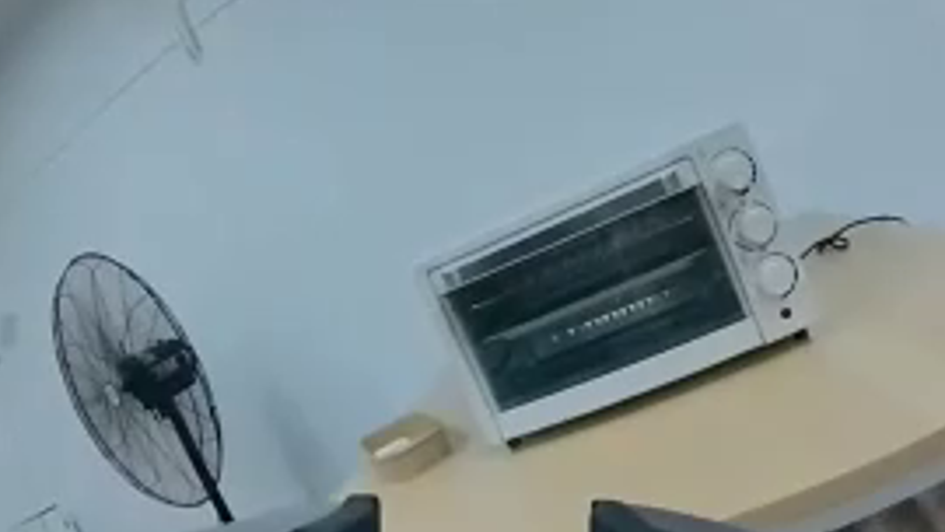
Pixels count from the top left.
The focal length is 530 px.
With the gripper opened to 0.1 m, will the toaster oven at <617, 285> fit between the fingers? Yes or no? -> no
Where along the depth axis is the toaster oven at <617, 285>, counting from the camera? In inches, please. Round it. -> approximately 24 in
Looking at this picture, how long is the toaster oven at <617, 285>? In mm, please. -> approximately 398 mm
